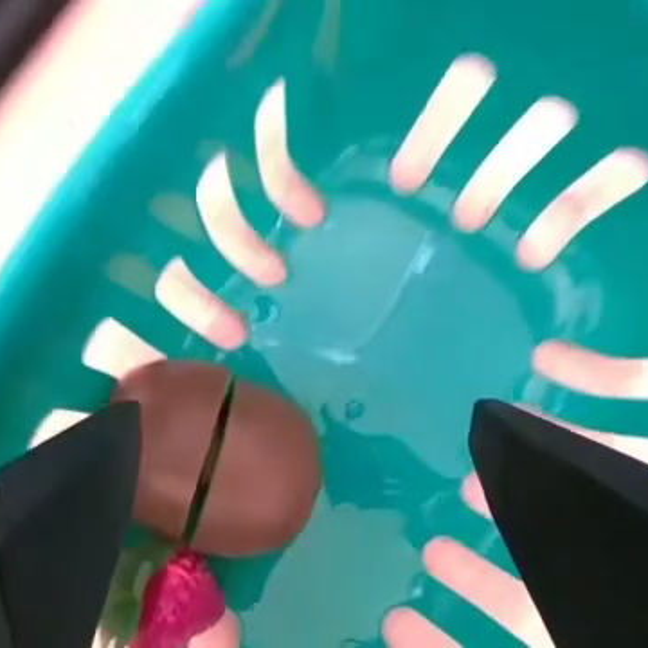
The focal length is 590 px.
Input: Tell me whether the jaws would still fall short of the teal tupperware once pushed 30 mm along their axis.
Output: Yes.
Input: Is the teal tupperware located at the right of the gripper, in this picture?
Output: Yes.
